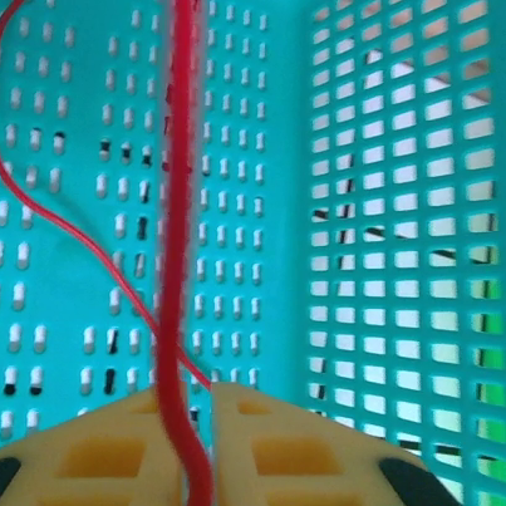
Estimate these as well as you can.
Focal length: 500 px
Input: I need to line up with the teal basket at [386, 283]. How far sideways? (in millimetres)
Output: 69 mm right
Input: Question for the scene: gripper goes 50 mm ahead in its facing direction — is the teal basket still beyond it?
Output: yes
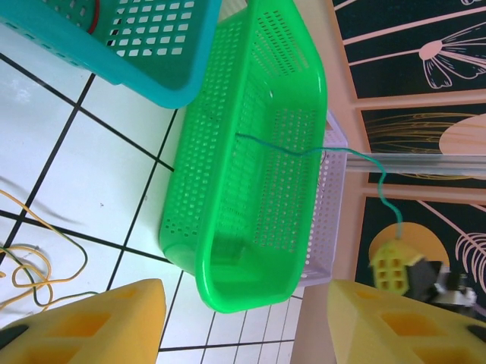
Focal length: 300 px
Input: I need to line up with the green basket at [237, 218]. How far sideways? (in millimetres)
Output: 10 mm left
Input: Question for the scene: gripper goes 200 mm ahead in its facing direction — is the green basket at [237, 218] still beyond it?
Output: yes
